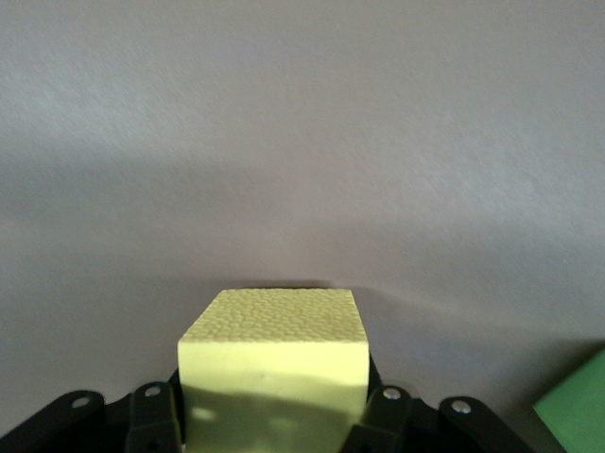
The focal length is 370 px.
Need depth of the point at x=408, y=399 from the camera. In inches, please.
4.3 in
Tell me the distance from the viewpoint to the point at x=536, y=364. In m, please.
0.190 m
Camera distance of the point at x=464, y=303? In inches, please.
7.3 in
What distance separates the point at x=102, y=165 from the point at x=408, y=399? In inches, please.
6.6 in
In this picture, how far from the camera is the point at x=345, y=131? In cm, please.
17.3 cm
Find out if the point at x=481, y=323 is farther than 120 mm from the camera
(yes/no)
yes
